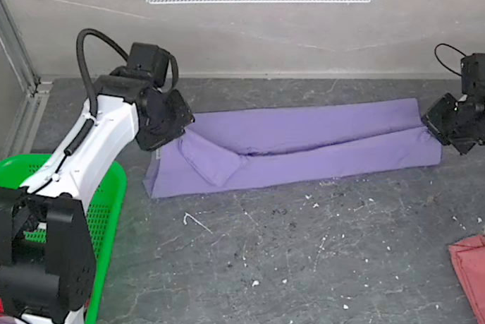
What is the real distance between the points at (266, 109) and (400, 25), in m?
0.351
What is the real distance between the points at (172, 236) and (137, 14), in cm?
49.1
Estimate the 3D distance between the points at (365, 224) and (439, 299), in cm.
18.2
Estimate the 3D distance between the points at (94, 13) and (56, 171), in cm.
66.3
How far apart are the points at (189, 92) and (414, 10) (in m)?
0.534
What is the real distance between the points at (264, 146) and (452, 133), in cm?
37.0
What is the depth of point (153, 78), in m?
0.740
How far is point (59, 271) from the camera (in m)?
0.508
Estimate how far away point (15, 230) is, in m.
0.546
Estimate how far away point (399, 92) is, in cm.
120.7
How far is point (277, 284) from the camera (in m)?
0.913
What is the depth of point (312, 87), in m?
1.221
